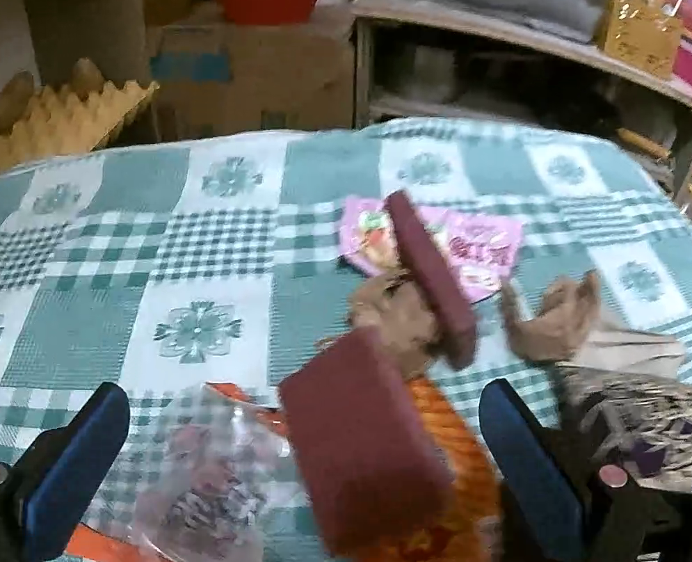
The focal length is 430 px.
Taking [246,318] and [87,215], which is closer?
[246,318]

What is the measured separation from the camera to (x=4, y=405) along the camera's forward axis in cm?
17.2

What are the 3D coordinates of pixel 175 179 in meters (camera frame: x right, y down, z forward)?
(-0.135, -0.081, 0.318)

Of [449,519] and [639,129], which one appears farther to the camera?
[639,129]

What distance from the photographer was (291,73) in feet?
1.959

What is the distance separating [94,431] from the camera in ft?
0.261

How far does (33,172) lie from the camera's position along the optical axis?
32.0cm

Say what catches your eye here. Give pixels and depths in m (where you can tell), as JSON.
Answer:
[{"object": "green checked tablecloth", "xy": [92, 268], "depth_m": 0.249}, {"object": "pink wrapper", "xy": [476, 240], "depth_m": 0.275}, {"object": "clear plastic bag", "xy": [198, 491]}]

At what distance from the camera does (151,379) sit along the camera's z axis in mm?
200

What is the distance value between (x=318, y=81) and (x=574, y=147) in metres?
0.380

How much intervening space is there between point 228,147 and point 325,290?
16.7 centimetres

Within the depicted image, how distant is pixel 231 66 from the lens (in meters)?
0.605

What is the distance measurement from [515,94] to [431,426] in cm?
93.6

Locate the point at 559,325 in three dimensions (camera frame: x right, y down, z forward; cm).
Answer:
(10.4, 2.2, 18.9)

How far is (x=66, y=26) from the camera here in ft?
1.761

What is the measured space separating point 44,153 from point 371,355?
52.6 centimetres

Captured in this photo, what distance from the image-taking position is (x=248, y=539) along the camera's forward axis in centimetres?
15.0

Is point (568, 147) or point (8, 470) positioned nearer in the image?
point (8, 470)
